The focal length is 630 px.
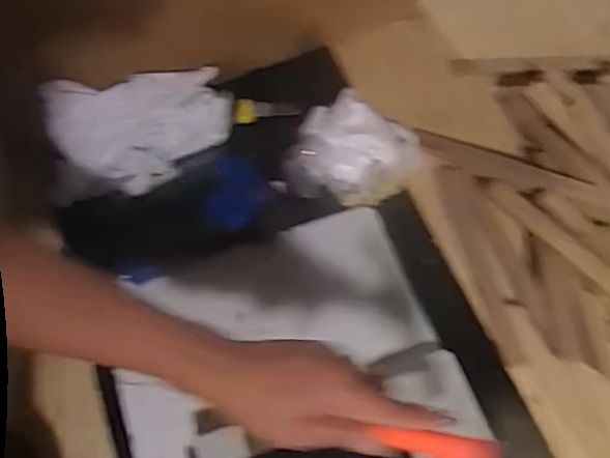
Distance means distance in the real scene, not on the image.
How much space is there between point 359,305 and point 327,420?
0.834 ft

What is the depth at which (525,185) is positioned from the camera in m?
0.670

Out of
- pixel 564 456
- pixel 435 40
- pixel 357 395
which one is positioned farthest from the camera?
pixel 435 40

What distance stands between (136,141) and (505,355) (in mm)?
437

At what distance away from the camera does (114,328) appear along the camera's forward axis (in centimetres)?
39.3

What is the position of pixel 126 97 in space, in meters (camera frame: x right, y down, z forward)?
(-0.185, -0.136, 0.658)

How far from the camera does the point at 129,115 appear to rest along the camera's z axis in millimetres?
660

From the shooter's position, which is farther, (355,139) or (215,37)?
(215,37)

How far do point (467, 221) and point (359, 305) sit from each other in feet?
0.555

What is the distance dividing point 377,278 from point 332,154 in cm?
14.1

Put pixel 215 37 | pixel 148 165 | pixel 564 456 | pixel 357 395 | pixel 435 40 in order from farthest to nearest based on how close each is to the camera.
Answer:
1. pixel 435 40
2. pixel 215 37
3. pixel 148 165
4. pixel 564 456
5. pixel 357 395

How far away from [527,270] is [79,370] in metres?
0.471

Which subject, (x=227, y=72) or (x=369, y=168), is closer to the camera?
(x=369, y=168)

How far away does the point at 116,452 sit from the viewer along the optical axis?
1.918 ft

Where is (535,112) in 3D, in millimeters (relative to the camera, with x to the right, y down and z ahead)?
(263, -133, 723)

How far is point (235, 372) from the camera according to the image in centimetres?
38.4

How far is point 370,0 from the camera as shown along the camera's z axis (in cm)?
75.6

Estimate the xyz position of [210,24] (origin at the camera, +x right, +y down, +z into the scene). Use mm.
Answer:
(-109, -237, 736)

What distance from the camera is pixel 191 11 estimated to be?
718 millimetres

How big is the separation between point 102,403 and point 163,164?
0.252m

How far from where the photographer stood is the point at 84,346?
39.3cm

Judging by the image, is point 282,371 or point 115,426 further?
point 115,426

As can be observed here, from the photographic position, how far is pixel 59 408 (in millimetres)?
592
